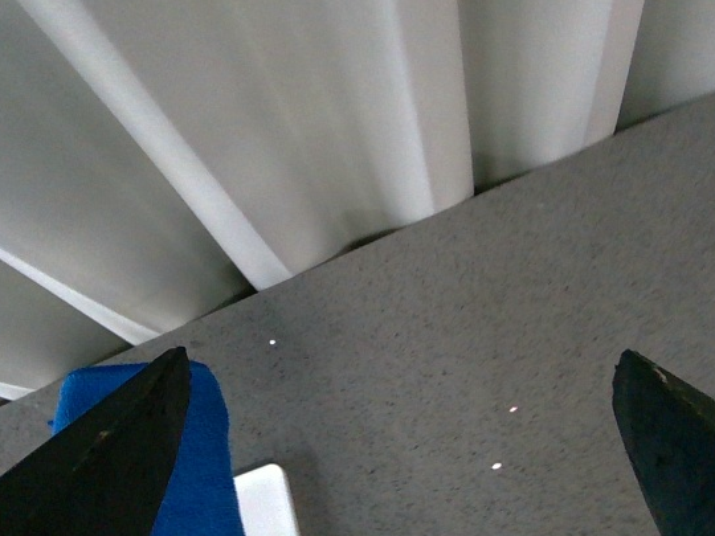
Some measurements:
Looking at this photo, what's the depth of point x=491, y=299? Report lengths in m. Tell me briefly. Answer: Point x=491, y=299 is at a depth of 0.467 m.
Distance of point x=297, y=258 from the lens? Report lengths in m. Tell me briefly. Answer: The camera is separated from point x=297, y=258 by 0.509 m.
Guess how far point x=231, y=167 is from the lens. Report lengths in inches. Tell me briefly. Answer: Measured from the camera, point x=231, y=167 is 15.0 in away.
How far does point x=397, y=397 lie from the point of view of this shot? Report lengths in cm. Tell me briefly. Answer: Point x=397, y=397 sits 43.9 cm from the camera.
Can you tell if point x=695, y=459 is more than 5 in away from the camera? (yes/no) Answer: No.
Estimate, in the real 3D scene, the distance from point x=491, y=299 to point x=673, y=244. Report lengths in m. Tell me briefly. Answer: Point x=491, y=299 and point x=673, y=244 sit about 0.162 m from each other.
